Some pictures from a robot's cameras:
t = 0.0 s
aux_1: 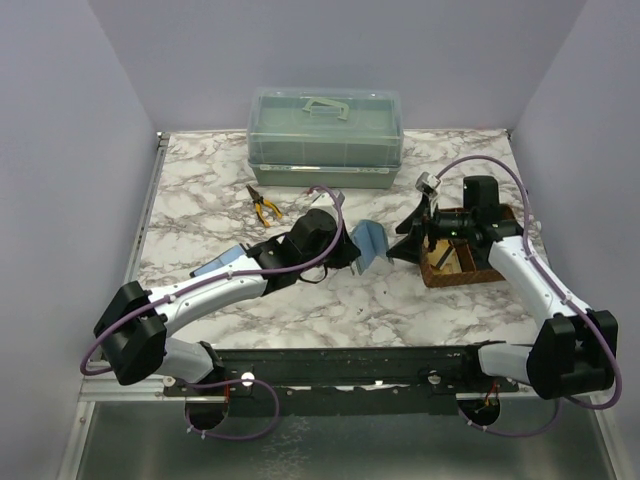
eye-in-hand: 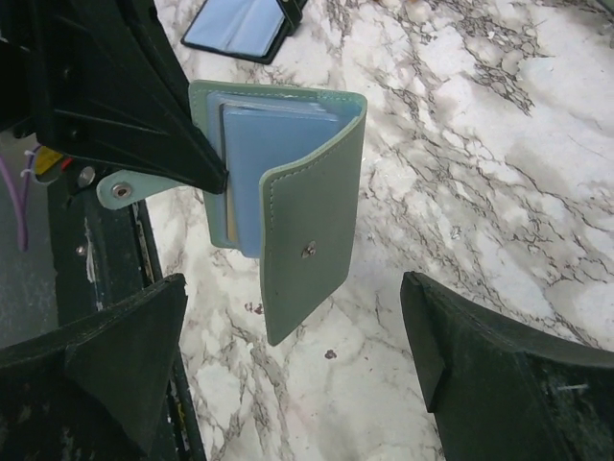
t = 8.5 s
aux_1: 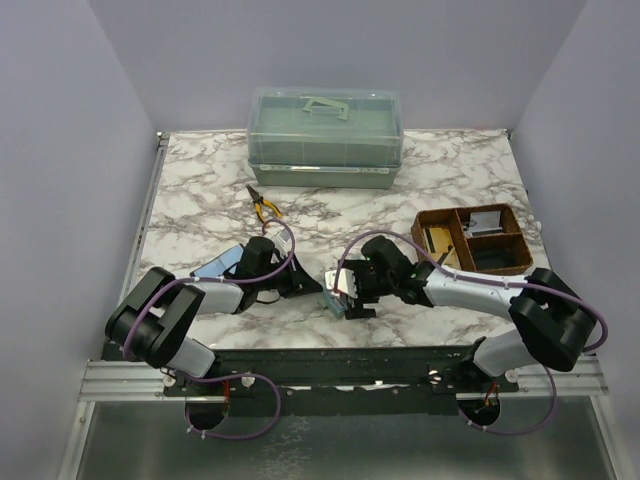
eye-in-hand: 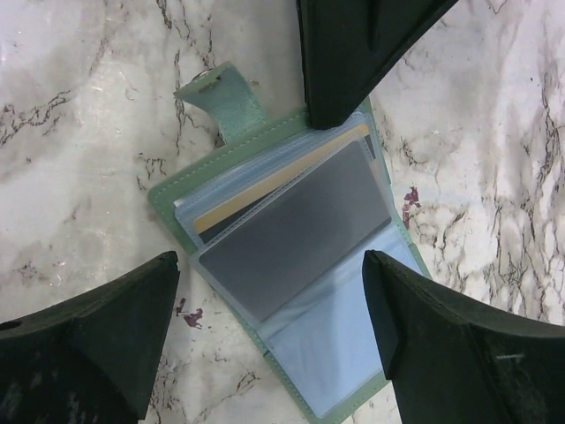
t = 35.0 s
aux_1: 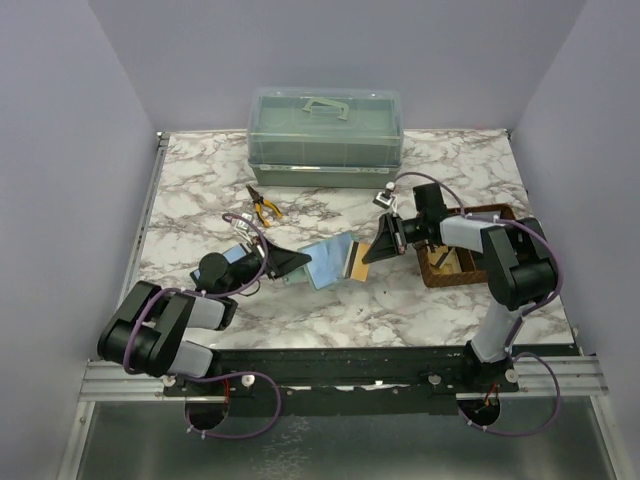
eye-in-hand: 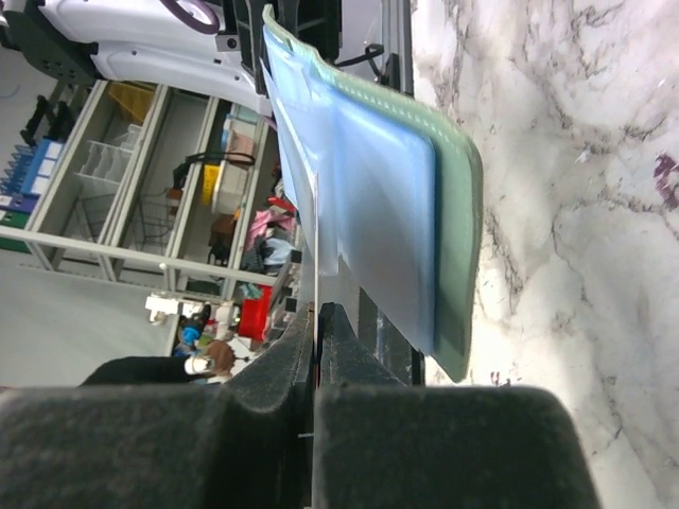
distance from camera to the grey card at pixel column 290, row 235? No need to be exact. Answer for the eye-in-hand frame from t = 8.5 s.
16 centimetres
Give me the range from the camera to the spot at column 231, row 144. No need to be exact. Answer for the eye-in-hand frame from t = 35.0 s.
252 centimetres
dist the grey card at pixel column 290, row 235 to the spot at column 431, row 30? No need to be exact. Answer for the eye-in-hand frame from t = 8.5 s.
14 centimetres
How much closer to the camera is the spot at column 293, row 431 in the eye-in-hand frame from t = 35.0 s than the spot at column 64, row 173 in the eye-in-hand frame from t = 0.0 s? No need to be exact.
46 centimetres
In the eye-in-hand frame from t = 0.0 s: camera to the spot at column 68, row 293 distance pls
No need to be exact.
44 centimetres
